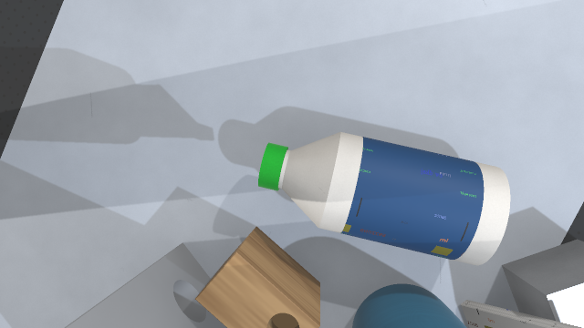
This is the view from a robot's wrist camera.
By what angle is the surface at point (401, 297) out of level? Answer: 87°
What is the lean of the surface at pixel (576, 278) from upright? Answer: 0°
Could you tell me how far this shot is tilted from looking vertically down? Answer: 5°
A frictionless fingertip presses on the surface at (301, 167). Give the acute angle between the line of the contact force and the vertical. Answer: 37°
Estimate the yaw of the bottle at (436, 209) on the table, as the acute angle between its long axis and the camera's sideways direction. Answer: 13°
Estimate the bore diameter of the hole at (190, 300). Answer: 31 millimeters
